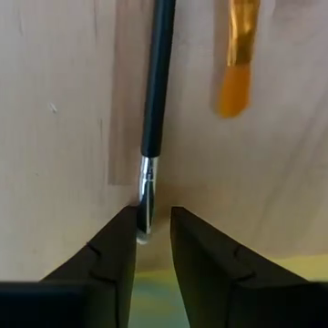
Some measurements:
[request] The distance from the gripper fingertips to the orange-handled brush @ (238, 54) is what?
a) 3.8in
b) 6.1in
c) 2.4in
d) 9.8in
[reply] c) 2.4in
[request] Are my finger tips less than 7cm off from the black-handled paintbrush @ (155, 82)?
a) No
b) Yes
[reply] b) Yes
